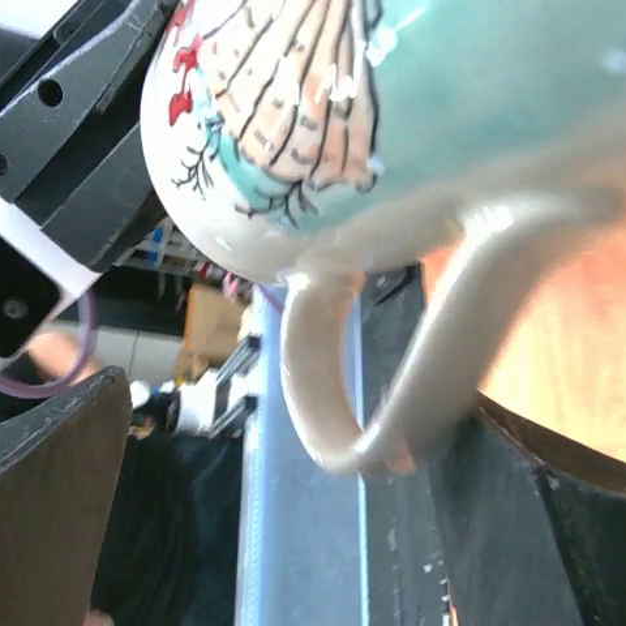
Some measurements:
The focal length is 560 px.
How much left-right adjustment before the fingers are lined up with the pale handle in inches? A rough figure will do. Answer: right: 2
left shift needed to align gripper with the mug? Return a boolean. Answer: false
